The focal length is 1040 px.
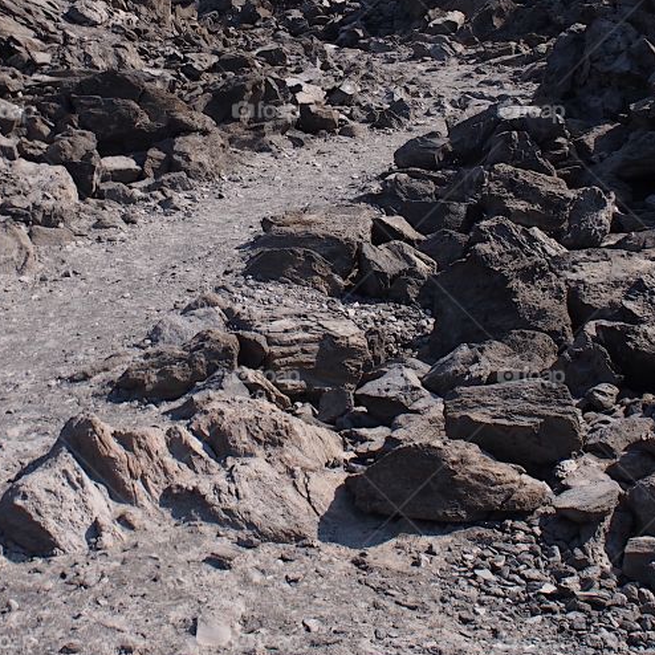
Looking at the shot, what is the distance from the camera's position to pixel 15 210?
527 inches

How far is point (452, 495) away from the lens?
7.08m

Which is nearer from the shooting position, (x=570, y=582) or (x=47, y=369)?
(x=570, y=582)

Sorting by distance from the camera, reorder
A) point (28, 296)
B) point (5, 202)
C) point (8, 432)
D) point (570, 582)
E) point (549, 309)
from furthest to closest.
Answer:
point (5, 202) > point (28, 296) > point (549, 309) > point (8, 432) > point (570, 582)

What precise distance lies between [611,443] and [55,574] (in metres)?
4.06

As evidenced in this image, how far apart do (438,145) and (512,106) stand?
3.91 ft

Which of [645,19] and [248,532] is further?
[645,19]

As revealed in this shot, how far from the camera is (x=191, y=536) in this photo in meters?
6.75

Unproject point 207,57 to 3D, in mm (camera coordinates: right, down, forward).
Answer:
(-2692, -6023, 23313)

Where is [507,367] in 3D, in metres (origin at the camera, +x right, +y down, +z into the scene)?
(1.49, 0.34, 8.90)

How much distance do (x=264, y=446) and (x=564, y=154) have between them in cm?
828

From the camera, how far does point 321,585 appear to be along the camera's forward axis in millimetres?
6438

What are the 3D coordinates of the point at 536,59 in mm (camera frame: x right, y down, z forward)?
(4700, -6082, 24316)

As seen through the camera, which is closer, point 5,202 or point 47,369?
point 47,369

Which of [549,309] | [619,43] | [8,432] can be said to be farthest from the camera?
[619,43]

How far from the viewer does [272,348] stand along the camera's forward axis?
9.01m

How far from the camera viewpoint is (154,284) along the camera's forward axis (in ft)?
38.4

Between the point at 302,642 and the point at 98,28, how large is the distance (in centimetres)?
1940

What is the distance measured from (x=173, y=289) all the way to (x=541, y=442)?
16.9 ft

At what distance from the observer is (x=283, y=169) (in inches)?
661

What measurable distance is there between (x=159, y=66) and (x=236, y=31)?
28.4 feet

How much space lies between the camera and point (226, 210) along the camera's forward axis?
14575 mm

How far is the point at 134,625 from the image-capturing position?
19.4ft
